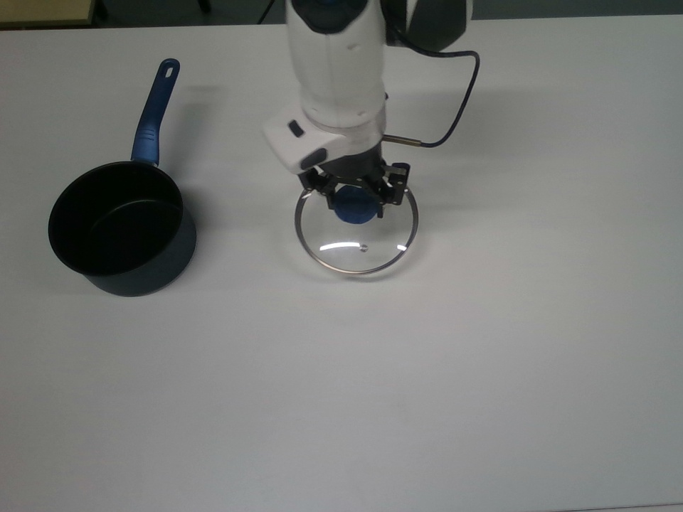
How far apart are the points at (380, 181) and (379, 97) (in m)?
0.17
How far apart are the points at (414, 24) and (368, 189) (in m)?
0.22
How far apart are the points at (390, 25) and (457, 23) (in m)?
0.07
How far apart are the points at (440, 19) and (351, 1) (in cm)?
11.0
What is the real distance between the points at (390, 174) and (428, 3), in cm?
21.7
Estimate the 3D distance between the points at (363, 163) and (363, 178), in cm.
5.2
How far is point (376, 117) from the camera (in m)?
0.65
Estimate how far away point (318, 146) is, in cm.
64.0
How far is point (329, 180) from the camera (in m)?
0.77
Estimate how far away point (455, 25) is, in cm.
62.6
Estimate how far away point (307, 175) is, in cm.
78.0
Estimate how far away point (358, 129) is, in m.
0.64
